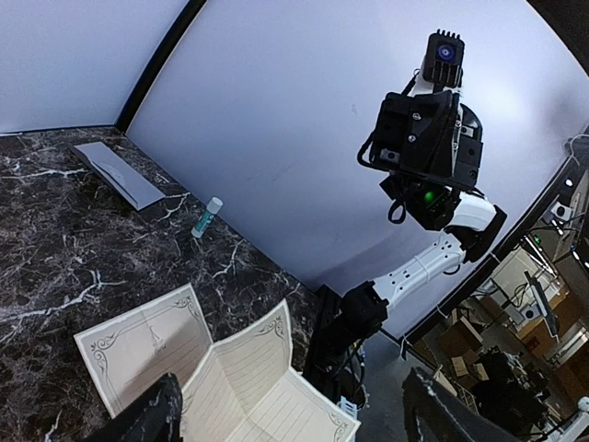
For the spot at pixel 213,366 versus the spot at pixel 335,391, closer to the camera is the spot at pixel 213,366.
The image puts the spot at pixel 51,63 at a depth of 0.445 m.
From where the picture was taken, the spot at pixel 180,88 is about 0.761 m away.
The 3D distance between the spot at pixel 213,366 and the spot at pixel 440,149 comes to 0.277 m.
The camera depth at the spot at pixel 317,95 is 0.694 m.
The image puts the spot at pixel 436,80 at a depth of 0.253 m.
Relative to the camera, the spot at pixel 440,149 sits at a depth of 0.219 m.
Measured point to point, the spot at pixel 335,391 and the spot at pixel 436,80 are 0.504 m apart.
